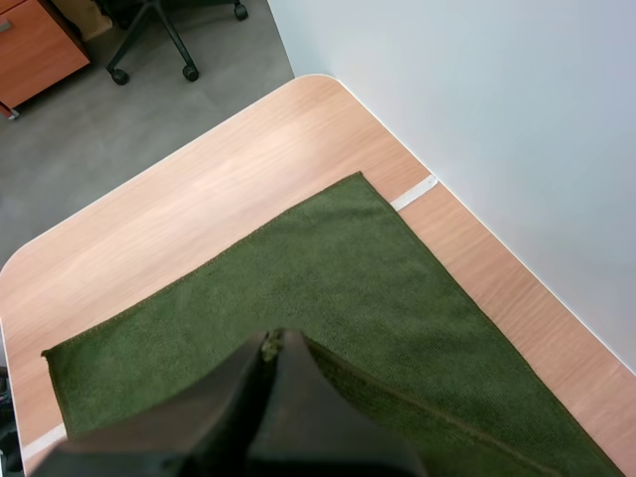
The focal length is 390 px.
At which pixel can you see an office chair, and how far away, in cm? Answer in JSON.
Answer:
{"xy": [178, 43], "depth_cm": 158.3}

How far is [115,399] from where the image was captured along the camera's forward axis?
1.117 ft

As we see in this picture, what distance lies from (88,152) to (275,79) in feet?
2.687

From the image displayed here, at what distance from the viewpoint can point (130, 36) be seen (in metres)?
1.648

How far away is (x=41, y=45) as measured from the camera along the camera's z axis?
161.6cm

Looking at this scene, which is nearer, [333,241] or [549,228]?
[549,228]

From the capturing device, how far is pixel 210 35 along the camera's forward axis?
5.621 ft

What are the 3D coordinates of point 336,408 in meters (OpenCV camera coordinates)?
(0.002, 0.029, 0.066)

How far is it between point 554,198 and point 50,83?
7.075ft

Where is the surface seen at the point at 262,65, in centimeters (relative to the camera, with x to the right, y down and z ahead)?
(-24.1, -71.5, 154.9)

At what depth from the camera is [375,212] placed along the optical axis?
365mm

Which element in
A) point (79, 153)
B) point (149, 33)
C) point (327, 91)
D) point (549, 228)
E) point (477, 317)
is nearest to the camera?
point (549, 228)

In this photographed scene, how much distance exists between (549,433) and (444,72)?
259 mm

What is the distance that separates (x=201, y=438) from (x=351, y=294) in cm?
28.7

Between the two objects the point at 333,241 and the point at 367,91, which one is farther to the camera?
the point at 367,91

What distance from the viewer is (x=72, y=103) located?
5.670 feet

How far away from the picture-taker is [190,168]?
0.440m

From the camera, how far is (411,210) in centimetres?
36.2
